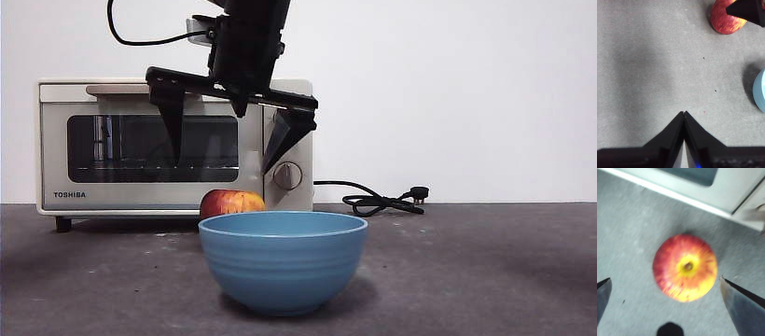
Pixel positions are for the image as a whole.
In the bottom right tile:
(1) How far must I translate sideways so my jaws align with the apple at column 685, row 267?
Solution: My estimate is 1.8 centimeters right.
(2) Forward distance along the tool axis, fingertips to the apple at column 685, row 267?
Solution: Around 3.1 centimeters to go.
